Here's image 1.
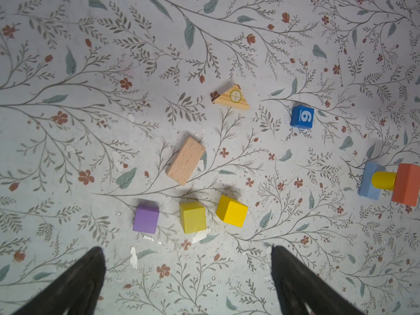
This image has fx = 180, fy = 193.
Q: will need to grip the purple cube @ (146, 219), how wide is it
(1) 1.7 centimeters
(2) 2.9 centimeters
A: (2)
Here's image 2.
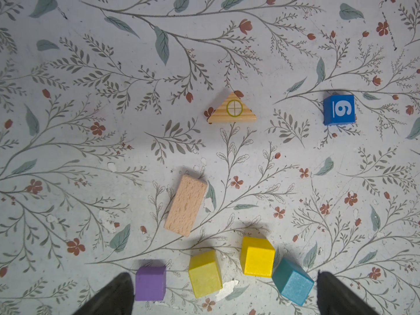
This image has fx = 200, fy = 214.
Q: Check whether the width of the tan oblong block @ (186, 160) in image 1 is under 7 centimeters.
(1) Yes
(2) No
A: (1)
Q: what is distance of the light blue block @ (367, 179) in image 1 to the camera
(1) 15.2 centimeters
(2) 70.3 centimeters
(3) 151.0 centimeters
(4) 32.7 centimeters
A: (4)
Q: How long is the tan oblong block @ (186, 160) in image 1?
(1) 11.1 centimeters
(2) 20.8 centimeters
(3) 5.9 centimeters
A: (3)
